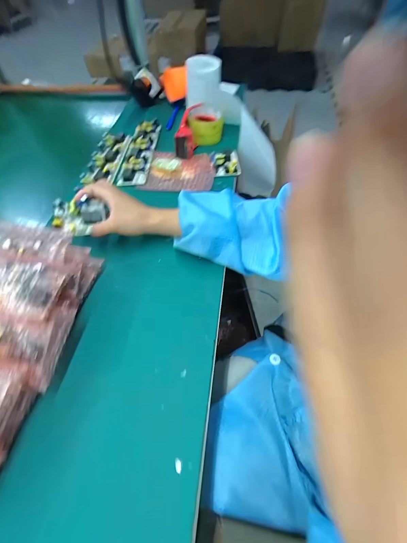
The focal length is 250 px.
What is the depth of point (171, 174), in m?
0.515
